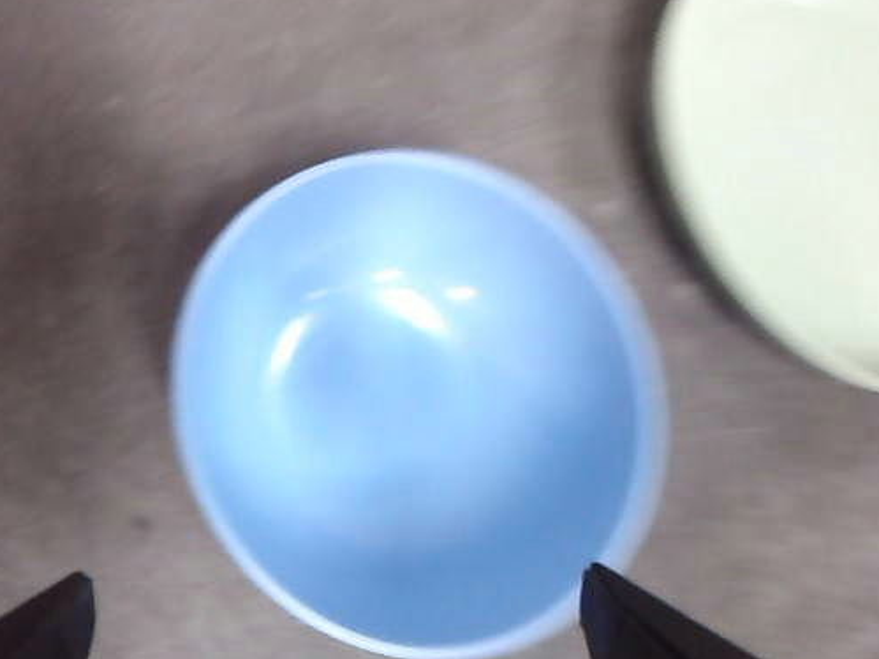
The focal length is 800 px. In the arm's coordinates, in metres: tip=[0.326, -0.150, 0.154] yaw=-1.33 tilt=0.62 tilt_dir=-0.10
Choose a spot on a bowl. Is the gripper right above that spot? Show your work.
Bowl: at (420, 400)
Spot straight below the gripper: (275, 586)
Gap right in the picture ≈ 0.055 m
Gap up in the picture ≈ 0.060 m
Picture right, in the arm's axes = (cos(yaw), sin(yaw)) = (cos(-1.33), sin(-1.33)) = (0.238, -0.971)
Picture up, in the arm's axes = (-sin(yaw), cos(yaw)) = (0.971, 0.238)
Move = gap right × picture right + gap up × picture up = 0.055 × (0.238, -0.971) + 0.060 × (0.971, 0.238) = (0.071, -0.039) m
Goal = tip + move = (0.326, -0.150) + (0.071, -0.039) = (0.397, -0.189) m
Length of the move = √(0.071² + (-0.039)²) = 0.081 m
Lined up (within 0.02 m)? 0.081 ≥ 0.02, so no
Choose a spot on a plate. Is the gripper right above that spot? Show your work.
Plate: at (786, 170)
Spot straight below the gripper: (275, 586)
Gap right in the picture ≈ 0.214 m
Gap up in the picture ≈ 0.163 m
Picture right, in the arm's axes = (cos(yaw), sin(yaw)) = (cos(-1.33), sin(-1.33)) = (0.238, -0.971)
Picture up, in the arm's axes = (-sin(yaw), cos(yaw)) = (0.971, 0.238)
Move = gap right × picture right + gap up × picture up = 0.214 × (0.238, -0.971) + 0.163 × (0.971, 0.238) = (0.209, -0.169) m
Goal = tip + move = (0.326, -0.150) + (0.209, -0.169) = (0.535, -0.319) m
Length of the move = √(0.209² + (-0.169)²) = 0.269 m
Lined up (within 0.02 m)? 0.269 ≥ 0.02, so no
